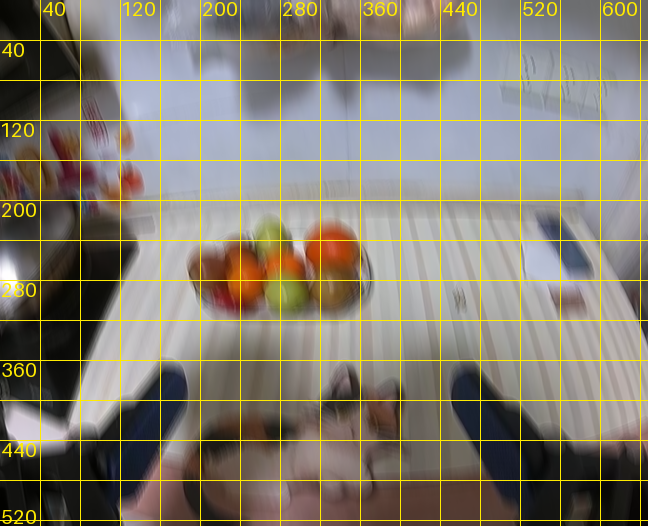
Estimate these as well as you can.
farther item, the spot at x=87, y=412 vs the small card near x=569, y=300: The small card near x=569, y=300.
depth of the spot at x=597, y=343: 15.7 inches.
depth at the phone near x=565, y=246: 21.2 inches.
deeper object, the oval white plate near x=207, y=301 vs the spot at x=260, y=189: The spot at x=260, y=189.
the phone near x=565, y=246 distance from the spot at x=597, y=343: 8.6 inches.
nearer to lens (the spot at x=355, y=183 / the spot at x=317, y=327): The spot at x=317, y=327.
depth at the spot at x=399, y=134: 21.0 inches.
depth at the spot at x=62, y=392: 15.4 inches.
